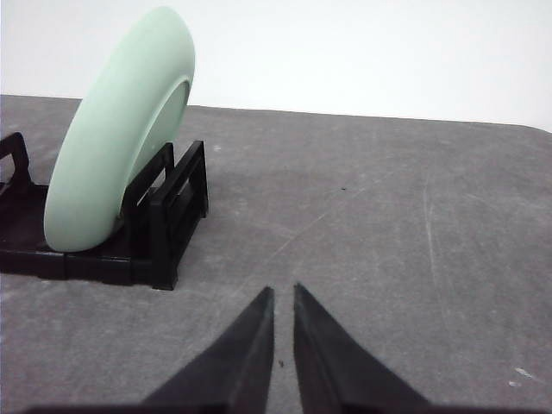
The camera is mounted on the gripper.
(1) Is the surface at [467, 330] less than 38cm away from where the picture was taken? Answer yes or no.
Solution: yes
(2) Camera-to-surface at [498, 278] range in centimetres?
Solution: It's about 33.4cm away.
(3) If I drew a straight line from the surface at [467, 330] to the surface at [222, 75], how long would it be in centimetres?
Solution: approx 57.6cm
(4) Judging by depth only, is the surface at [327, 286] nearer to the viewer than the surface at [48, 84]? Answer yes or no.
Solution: yes
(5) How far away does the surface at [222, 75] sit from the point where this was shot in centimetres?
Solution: Maybe 69.4cm.
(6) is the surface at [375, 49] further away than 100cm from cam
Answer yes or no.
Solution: no
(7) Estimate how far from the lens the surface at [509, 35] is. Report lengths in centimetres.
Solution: The depth is 63.8cm.
